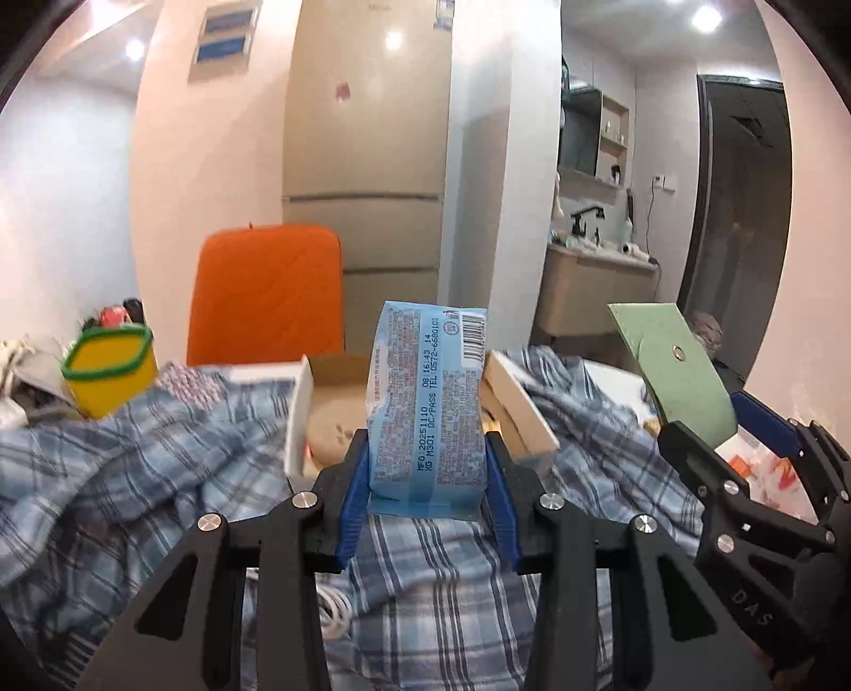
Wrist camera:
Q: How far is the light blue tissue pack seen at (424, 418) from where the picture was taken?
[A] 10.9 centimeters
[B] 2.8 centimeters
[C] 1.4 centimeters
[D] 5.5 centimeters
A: [A]
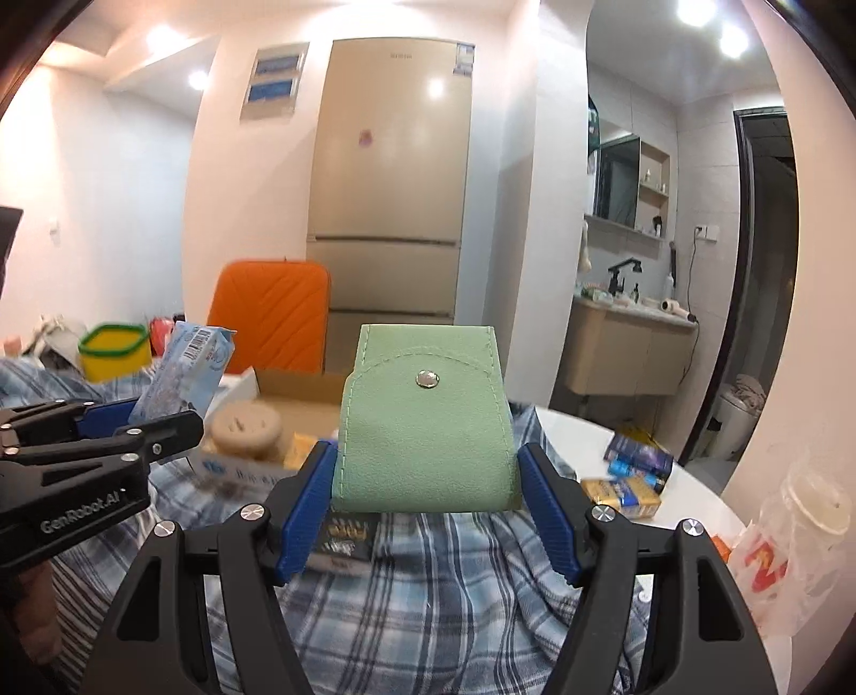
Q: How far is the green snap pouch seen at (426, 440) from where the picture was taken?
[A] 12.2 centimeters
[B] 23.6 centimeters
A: [A]
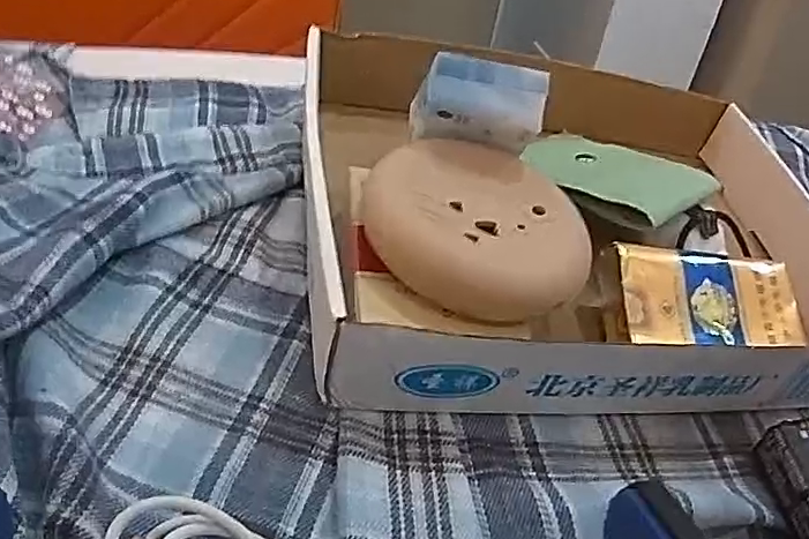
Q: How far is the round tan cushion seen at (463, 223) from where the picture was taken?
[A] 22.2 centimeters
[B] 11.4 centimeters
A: [A]
